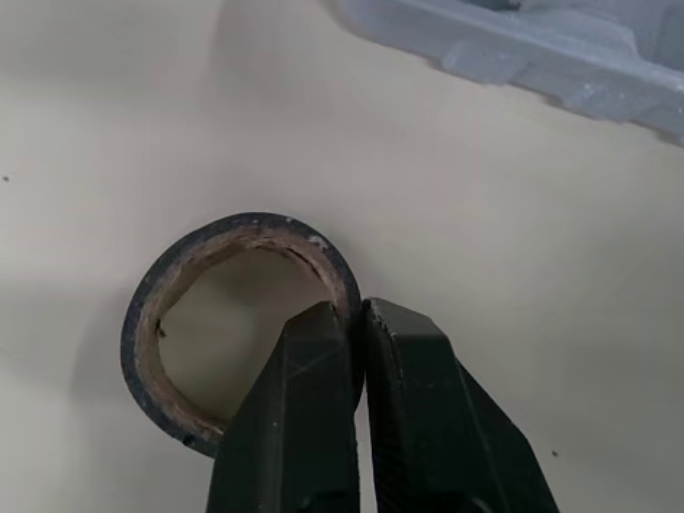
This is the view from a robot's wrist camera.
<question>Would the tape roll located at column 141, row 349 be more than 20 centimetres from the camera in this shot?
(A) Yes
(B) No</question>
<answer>B</answer>
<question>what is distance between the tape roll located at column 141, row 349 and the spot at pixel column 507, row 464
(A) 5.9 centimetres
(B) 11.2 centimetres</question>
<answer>A</answer>
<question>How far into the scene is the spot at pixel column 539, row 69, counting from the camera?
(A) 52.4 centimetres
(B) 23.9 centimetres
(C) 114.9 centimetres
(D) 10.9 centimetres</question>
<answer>D</answer>
